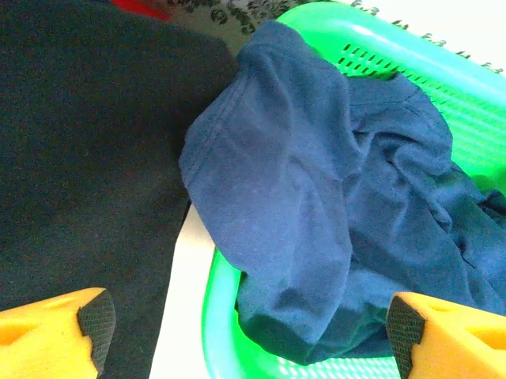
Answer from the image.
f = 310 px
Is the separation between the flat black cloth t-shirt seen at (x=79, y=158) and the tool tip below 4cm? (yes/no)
no
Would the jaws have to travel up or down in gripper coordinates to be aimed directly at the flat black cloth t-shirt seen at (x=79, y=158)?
up
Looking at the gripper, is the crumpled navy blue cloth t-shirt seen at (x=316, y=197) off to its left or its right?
right
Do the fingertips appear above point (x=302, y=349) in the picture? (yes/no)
yes
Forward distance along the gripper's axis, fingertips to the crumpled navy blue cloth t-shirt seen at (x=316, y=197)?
0.120m
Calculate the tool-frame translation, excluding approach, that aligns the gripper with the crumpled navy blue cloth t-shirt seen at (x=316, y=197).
right 0.045m; down 0.025m
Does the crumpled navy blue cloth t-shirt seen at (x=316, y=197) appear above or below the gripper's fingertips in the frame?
above
